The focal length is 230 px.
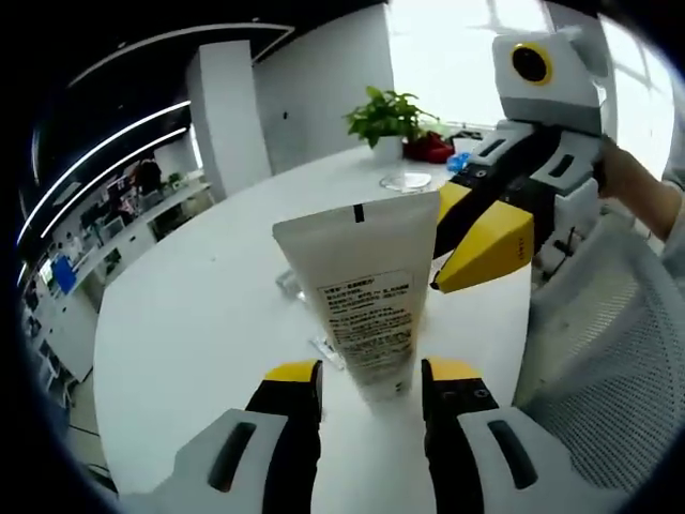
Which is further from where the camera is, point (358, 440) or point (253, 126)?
point (253, 126)

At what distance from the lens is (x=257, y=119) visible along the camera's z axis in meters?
2.106

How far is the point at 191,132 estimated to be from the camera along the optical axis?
3222mm

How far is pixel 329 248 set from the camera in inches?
3.23

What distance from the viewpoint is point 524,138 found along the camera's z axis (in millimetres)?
97

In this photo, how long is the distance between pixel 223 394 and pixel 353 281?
23.8 cm

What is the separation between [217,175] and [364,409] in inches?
109.15

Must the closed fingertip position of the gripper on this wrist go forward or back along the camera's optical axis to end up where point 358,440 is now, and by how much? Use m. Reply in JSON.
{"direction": "forward", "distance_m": 0.032}

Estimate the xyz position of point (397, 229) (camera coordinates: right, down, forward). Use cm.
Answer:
(1.2, -1.3, 8.3)

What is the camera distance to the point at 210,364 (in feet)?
0.740

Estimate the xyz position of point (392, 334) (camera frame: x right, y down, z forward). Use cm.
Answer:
(1.4, 3.6, 11.3)

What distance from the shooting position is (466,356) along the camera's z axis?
0.689 ft

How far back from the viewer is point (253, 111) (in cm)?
201.4

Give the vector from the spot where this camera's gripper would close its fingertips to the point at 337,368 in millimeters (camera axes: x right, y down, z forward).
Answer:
(-26, 59, 96)

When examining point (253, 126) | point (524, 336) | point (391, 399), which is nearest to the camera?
point (391, 399)

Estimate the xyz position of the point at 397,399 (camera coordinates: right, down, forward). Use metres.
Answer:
(0.030, 0.127, 0.185)

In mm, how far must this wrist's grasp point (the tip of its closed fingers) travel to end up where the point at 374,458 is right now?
116

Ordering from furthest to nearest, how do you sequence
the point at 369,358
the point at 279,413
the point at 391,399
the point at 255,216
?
the point at 255,216 > the point at 391,399 > the point at 369,358 > the point at 279,413

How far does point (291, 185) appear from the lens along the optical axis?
0.835 metres

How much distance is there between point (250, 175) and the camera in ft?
7.775

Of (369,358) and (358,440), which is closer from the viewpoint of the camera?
(369,358)

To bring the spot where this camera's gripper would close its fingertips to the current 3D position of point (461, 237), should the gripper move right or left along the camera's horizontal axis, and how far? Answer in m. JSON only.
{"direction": "right", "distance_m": 0.052}

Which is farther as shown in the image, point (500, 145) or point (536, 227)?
point (500, 145)

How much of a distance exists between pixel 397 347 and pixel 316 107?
3002mm

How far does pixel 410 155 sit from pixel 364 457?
3.609ft

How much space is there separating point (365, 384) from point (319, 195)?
2.046 ft

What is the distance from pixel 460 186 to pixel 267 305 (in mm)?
297
